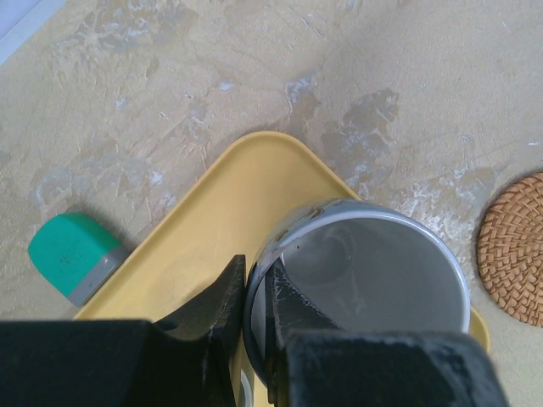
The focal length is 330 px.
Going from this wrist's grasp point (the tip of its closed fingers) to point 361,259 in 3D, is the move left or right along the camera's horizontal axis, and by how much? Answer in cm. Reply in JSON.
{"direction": "right", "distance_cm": 5.9}

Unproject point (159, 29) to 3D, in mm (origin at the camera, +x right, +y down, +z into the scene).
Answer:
(-75, -115, 213)

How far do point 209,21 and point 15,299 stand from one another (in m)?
0.23

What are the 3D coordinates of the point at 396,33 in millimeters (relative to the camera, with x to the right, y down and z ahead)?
(78, -112, 211)

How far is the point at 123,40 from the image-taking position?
214 mm

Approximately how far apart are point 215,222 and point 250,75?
0.10 meters

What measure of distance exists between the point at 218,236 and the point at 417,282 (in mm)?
127

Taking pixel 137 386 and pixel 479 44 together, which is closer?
pixel 137 386

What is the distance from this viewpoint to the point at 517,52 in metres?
0.21

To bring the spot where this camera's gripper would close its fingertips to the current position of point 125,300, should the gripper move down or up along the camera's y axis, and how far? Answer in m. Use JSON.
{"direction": "down", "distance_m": 0.040}

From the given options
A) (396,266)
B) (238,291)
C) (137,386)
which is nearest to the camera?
(137,386)

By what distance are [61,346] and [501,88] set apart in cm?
26.3

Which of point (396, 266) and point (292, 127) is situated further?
point (292, 127)

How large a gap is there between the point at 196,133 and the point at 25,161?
119 millimetres

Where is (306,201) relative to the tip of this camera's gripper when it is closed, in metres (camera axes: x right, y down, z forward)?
(0.029, -0.028, 0.070)

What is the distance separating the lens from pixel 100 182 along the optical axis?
222 mm

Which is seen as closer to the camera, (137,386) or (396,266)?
(137,386)

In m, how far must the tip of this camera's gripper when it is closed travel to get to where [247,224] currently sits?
0.07

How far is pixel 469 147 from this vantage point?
0.711 feet

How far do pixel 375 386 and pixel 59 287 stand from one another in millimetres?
233

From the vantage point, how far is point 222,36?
0.21 metres

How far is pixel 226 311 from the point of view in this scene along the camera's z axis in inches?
3.28

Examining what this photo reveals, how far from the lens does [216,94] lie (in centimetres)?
21.6

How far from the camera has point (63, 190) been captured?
0.732 ft

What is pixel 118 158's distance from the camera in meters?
0.22

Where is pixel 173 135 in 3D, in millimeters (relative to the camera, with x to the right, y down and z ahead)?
(-68, -47, 219)

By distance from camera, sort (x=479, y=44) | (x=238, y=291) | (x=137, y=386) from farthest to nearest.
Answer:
1. (x=479, y=44)
2. (x=238, y=291)
3. (x=137, y=386)
